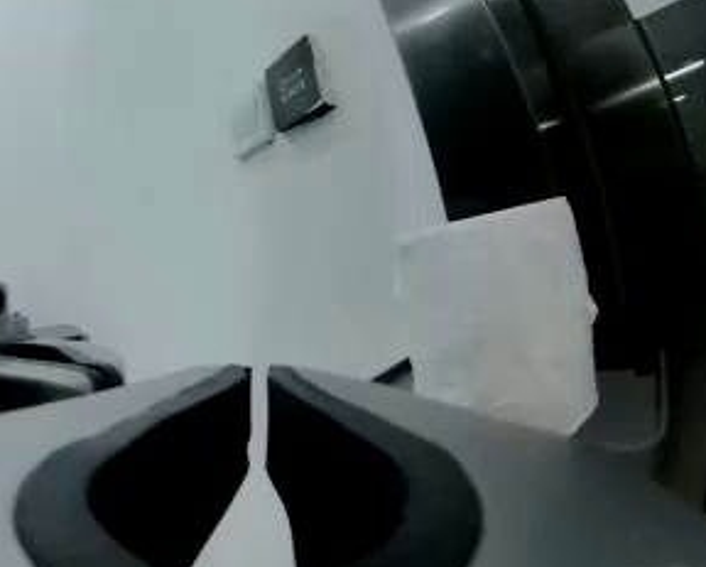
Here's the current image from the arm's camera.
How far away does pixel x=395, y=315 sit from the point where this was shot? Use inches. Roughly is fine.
About 14 in
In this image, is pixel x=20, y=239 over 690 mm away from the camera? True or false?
True
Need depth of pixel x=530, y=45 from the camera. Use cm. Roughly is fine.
About 21 cm
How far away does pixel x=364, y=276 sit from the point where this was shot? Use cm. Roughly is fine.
About 38 cm
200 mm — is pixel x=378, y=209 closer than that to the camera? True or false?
False
